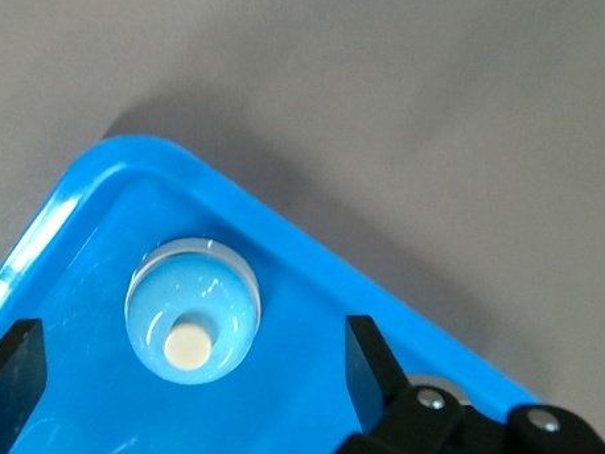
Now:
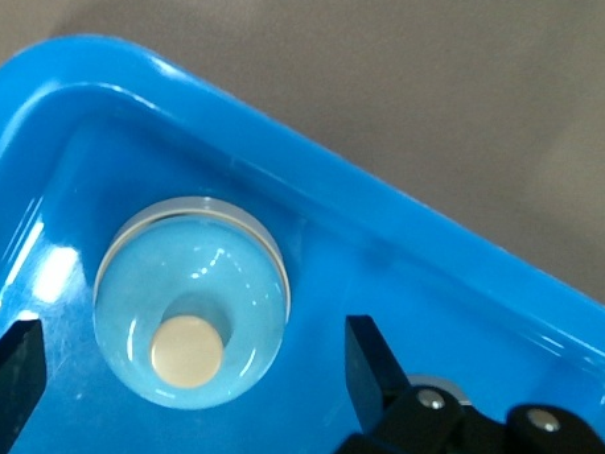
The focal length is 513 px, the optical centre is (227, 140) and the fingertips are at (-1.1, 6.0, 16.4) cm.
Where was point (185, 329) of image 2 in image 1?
[187, 332]
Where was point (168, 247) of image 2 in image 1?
[181, 275]
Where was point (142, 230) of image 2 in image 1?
[165, 260]
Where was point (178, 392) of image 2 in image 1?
[178, 372]
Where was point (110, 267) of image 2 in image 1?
[141, 282]
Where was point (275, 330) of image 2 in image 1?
[247, 339]
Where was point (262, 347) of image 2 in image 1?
[237, 349]
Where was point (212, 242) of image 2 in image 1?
[211, 274]
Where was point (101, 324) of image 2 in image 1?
[130, 318]
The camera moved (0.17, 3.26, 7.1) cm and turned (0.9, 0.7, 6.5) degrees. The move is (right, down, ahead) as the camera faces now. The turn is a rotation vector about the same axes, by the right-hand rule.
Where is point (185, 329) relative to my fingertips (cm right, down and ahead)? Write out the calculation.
Same point in image 1: (187, 332)
Lens distortion: small
With the camera's turn undone = (187, 332) rotated by (-0.9, -0.7, -6.5) degrees = (203, 345)
Parallax in x = 203 - 185 = 18 px
Pixels from centre = 203 - 227 = -24 px
Depth = (focal length × move right - pixels from centre × move ahead) / parallax = (513 × 0.17 - (-24) × 7.1) / 18 = (87.21 - (-170.4)) / 18 = 257.61 / 18 = 14.3 cm
Right of the camera = (x - centre x) × depth / focal length = (185 - 227) × 14.3 / 513 = -1.2 cm
Down from the camera = (y - centre y) × depth / focal length = (329 - 140) × 14.3 / 513 = 5.3 cm
Offset = (right, down, depth) - fingertips = (-1.2, 5.3, 14.3) - (-1.1, 6.0, 16.4) = (-0.1, -0.7, -2.1) cm
Between the fingers? yes
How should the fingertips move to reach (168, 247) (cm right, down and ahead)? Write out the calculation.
Same point in image 1: (181, 275)
Lens distortion: small
With the camera's turn undone = (181, 275) rotated by (-0.9, -0.7, -6.5) degrees = (191, 289)
Parallax in y = 289 - 247 = 42 px
Pixels from centre = 289 - 140 = 149 px
Depth = (focal length × move down - pixels from centre × move ahead) / parallax = (513 × 3.26 - 149 × 7.1) / 42 = (1672.38 - 1057.9) / 42 = 614.48 / 42 = 14.6 cm
Right of the camera = (x - centre x) × depth / focal length = (168 - 227) × 14.6 / 513 = -1.7 cm
Down from the camera = (y - centre y) × depth / focal length = (247 - 140) × 14.6 / 513 = 3.0 cm
Offset = (right, down, depth) - fingertips = (-1.7, 3.0, 14.6) - (-1.1, 6.0, 16.4) = (-0.6, -3.0, -1.8) cm
Between the fingers? no
